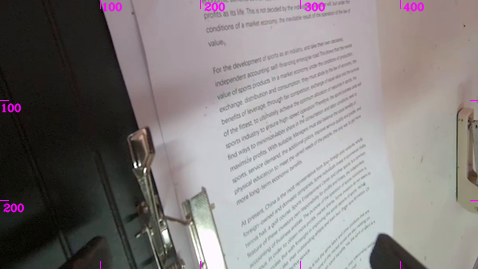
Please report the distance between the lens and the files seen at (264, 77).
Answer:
16.1 cm
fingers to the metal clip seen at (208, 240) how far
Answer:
5.2 cm
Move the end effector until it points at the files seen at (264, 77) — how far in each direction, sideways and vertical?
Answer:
1.9 cm right; 2.9 cm up
